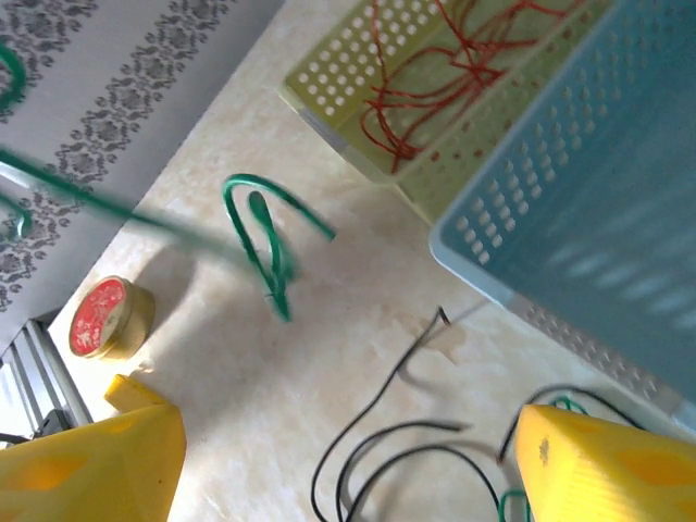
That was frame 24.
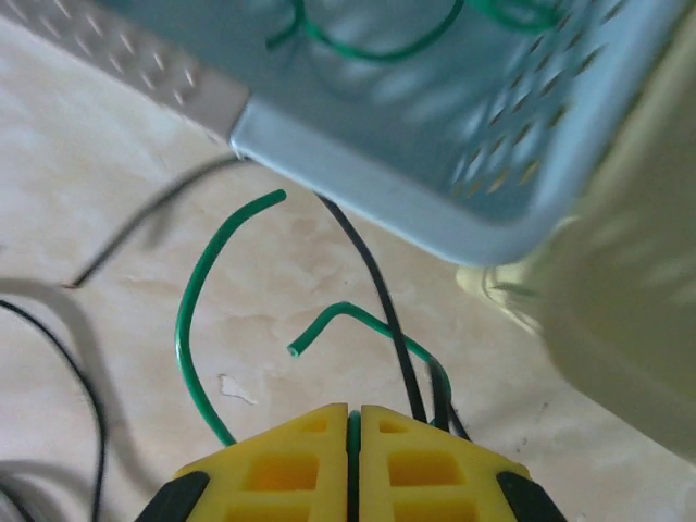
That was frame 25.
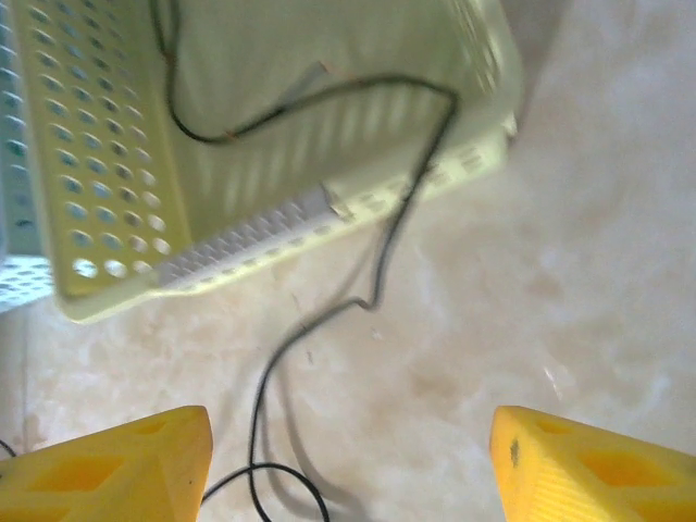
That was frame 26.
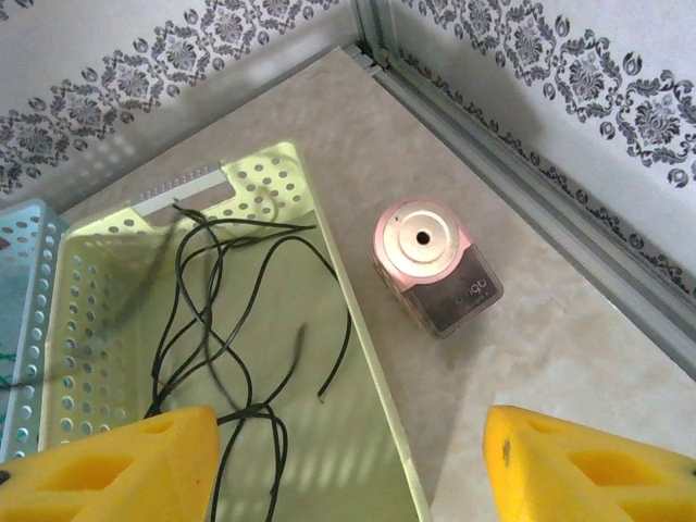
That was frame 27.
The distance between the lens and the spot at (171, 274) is 15.7 inches.
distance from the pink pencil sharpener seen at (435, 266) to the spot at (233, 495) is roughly 8.2 inches
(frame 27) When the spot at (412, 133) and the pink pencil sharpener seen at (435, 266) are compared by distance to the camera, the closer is the pink pencil sharpener seen at (435, 266).
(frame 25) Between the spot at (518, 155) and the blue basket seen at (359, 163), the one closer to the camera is the blue basket seen at (359, 163).
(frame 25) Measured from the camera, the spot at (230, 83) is 3.1 inches away.
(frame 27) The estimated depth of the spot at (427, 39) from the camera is 18.2 inches.
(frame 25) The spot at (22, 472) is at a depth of 6.1 inches.
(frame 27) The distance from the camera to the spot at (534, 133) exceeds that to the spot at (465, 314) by 4.8 inches.
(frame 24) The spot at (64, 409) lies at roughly 19.9 inches from the camera.
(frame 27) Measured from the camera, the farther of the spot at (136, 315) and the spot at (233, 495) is the spot at (136, 315).
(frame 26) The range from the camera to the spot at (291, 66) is 9.5 inches.
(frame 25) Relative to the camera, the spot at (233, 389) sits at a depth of 6.4 inches.
